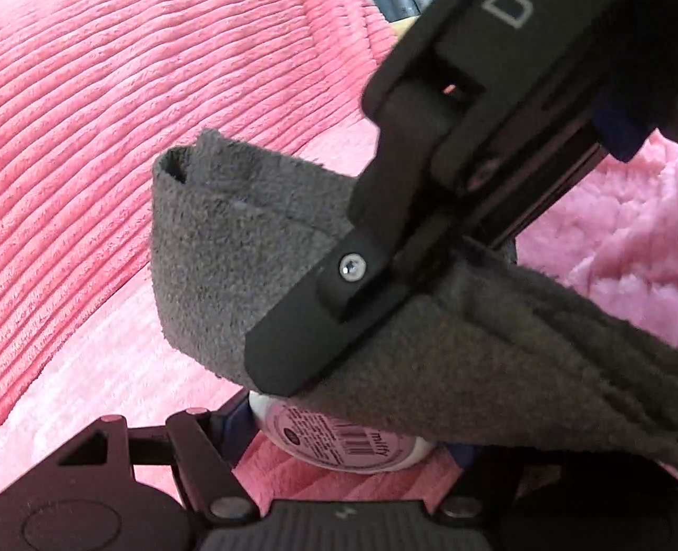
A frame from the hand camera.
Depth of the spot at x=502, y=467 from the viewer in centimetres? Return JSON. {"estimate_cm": 7.0}
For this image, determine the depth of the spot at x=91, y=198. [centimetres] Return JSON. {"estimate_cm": 36.6}
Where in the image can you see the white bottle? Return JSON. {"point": [348, 445]}
